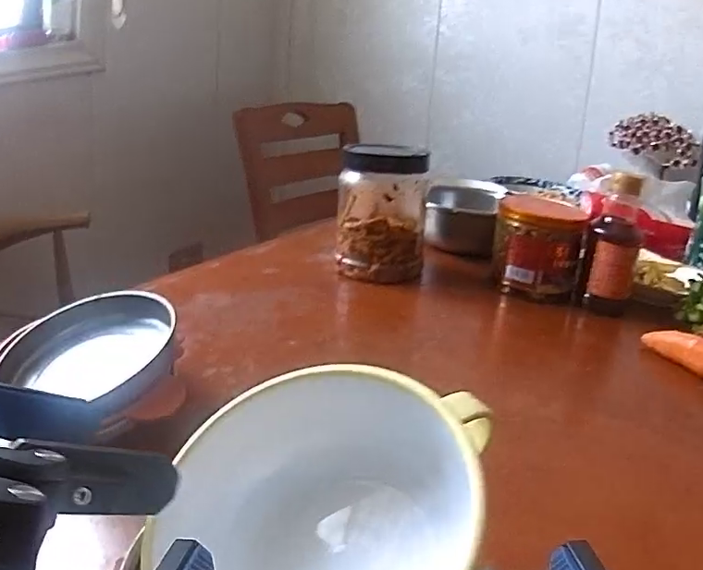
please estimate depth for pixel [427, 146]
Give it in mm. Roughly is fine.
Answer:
That's 1475 mm.
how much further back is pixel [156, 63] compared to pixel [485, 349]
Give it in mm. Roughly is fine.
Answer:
Around 785 mm deeper.
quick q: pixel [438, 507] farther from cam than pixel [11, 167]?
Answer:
no
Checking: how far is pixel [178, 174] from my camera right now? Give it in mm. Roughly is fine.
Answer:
Close to 1427 mm.
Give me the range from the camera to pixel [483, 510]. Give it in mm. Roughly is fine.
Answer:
Close to 138 mm.
